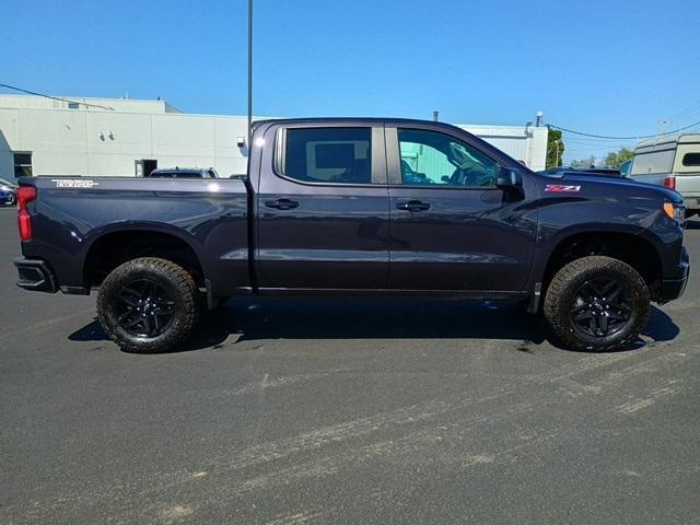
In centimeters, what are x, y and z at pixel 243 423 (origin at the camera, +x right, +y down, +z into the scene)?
(-68, 102, 337)

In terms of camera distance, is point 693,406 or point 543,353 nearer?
point 693,406

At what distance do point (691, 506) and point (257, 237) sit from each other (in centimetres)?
342

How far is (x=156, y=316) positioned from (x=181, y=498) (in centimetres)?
239

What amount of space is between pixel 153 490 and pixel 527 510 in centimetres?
182

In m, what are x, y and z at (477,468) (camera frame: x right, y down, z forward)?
(0.69, 1.11, 2.87)

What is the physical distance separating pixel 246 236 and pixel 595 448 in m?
3.00

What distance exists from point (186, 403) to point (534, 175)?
3294 millimetres

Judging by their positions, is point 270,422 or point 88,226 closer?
point 270,422

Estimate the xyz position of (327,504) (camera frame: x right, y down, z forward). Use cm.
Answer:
(-11, 116, 256)

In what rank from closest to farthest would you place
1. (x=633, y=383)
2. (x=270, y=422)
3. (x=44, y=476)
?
(x=44, y=476)
(x=270, y=422)
(x=633, y=383)

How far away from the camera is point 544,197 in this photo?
4.46 metres

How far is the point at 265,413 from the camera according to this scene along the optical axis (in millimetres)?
3518

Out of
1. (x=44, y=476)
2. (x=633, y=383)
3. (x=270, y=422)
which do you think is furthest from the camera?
(x=633, y=383)

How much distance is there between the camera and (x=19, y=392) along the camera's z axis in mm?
3857

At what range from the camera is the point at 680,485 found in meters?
2.71

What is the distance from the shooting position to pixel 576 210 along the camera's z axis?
445 centimetres

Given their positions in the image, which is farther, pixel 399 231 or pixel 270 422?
pixel 399 231

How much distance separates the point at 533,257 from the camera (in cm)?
453

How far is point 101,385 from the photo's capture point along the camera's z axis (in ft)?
13.1

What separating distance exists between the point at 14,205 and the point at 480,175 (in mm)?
27613

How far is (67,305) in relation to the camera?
254 inches

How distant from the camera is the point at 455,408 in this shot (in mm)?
3594
